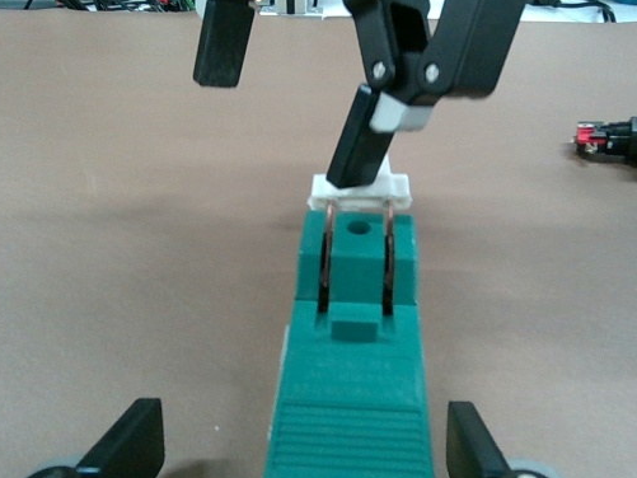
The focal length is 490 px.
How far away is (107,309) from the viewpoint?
20.9 cm

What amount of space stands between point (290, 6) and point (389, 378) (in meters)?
0.579

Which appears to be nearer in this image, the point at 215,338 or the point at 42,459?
the point at 42,459

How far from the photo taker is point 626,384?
177mm

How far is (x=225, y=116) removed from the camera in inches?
14.80

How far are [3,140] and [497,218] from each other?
0.326 m

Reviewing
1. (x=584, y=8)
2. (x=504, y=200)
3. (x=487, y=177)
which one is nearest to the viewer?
(x=504, y=200)

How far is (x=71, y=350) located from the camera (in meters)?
0.192

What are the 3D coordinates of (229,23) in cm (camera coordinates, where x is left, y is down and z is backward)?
(4.1, -9.9, -22.8)

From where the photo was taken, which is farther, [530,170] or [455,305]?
[530,170]

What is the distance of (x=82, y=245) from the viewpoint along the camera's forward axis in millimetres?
245

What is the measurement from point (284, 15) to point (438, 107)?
0.326 meters

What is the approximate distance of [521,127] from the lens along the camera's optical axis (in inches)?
14.27

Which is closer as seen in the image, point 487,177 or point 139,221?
point 139,221

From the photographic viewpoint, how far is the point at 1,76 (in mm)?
443

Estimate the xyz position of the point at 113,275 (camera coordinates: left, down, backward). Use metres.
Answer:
(0.093, 0.017, -0.227)

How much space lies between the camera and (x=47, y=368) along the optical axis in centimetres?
18.4

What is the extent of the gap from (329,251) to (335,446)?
0.067m

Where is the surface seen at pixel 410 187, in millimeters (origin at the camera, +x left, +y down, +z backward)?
(-54, -30, -291)

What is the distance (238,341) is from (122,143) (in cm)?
20.4

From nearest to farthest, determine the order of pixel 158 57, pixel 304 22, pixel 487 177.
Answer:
pixel 487 177
pixel 158 57
pixel 304 22

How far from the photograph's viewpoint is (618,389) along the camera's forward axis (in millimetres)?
175

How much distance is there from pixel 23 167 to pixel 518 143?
325 mm
